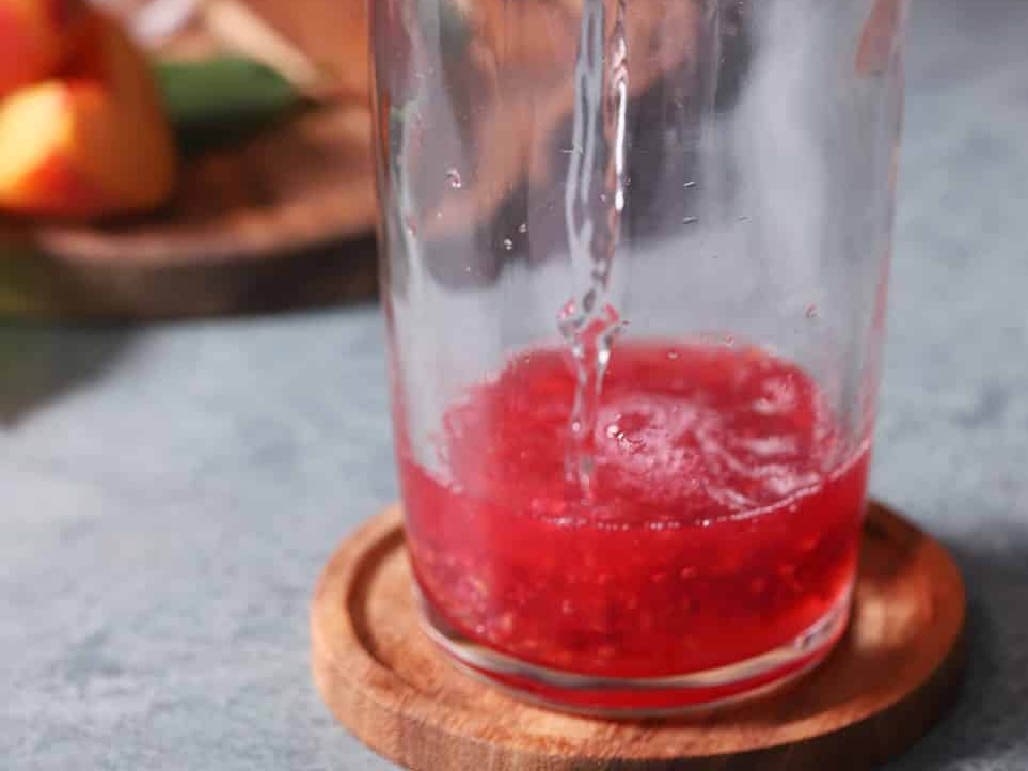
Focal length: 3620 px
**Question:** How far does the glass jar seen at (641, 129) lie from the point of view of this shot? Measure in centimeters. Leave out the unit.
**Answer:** 60.0

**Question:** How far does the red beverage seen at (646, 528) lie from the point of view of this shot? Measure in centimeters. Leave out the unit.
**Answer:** 57.7

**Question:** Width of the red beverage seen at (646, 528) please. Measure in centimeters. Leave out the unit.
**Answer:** 7.3

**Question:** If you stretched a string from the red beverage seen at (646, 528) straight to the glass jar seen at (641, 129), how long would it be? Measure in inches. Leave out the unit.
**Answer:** 2.6

